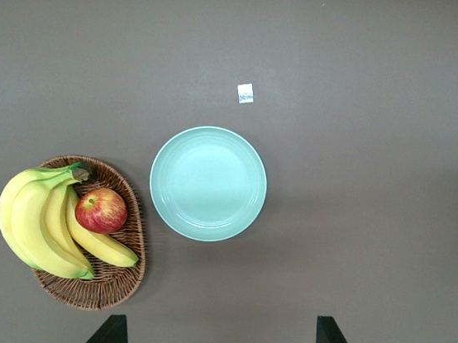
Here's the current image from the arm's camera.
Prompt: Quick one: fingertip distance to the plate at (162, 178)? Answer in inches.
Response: roughly 16.7in

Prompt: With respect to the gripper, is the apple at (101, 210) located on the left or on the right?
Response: left

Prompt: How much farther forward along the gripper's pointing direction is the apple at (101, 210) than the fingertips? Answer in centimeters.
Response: roughly 33.9cm

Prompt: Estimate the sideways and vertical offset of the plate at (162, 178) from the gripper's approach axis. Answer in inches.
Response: 5.1in to the left, then 2.7in up

